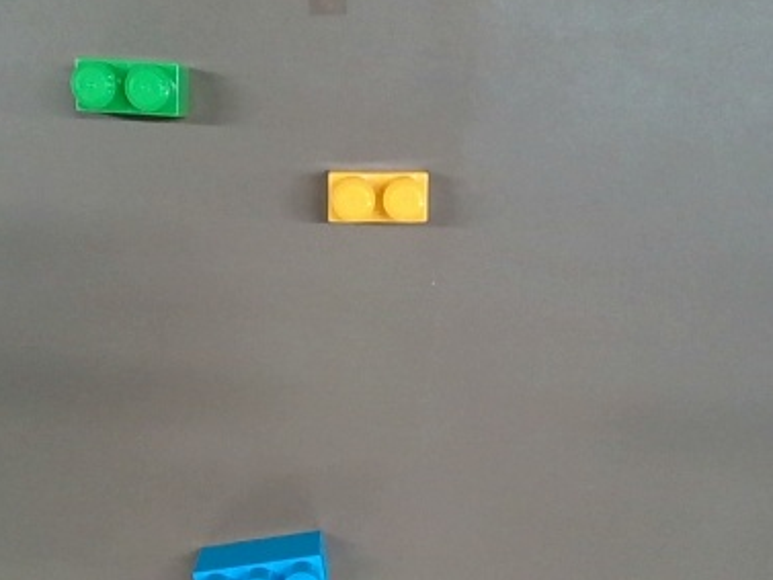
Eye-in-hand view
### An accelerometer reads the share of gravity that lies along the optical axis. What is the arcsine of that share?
About 77°

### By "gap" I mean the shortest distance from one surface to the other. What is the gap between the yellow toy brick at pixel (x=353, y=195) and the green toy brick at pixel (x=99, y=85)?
About 0.09 metres

